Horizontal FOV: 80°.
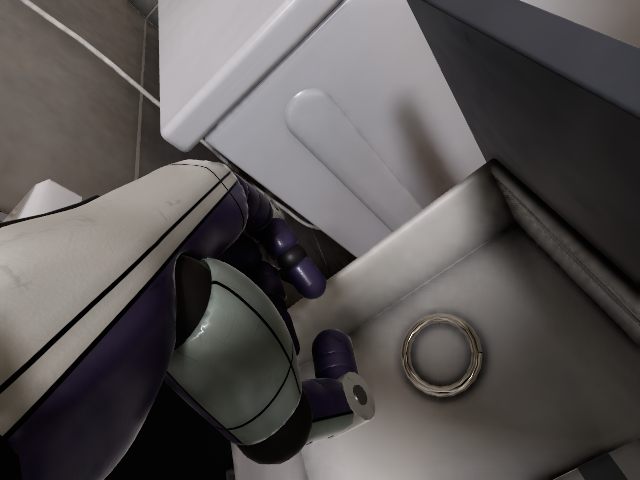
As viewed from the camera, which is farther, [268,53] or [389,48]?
[389,48]

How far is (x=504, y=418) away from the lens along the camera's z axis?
0.270 m

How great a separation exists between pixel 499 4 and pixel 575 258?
0.516 feet

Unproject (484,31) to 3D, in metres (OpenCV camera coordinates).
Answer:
(0.065, -0.082, 0.149)

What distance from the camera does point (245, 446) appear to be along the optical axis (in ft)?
0.320

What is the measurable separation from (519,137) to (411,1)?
0.299ft

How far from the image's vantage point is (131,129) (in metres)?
0.464

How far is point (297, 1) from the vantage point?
0.281 m

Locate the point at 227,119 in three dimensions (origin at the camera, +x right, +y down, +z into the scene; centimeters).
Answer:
(-8.0, -10.5, 32.9)

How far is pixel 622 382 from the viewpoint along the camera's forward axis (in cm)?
24.1

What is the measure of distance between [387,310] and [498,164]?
166mm

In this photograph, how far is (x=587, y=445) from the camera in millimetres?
238

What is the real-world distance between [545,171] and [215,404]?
19.5cm

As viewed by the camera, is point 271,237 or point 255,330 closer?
point 255,330

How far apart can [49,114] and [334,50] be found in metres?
0.274

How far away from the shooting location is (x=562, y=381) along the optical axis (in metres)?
0.259

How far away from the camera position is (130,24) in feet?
2.307

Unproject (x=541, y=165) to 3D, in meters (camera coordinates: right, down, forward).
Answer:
(0.115, -0.039, 0.197)

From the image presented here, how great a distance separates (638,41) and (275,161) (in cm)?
40.5

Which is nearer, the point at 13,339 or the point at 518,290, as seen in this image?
the point at 13,339

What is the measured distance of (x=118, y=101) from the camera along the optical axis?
0.482 meters

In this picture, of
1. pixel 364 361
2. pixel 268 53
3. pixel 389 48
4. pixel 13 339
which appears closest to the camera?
pixel 13 339

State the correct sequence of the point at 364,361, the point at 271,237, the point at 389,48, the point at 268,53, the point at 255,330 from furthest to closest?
the point at 364,361, the point at 389,48, the point at 268,53, the point at 271,237, the point at 255,330
